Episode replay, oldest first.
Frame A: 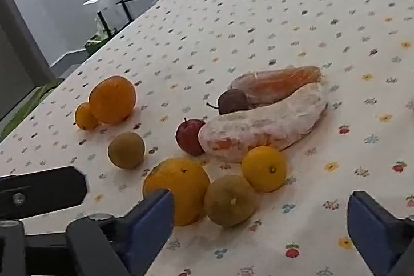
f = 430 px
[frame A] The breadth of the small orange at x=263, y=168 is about 1.0 inches.
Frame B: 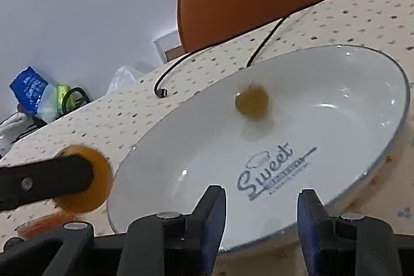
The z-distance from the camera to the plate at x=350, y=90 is 11.7 inches.
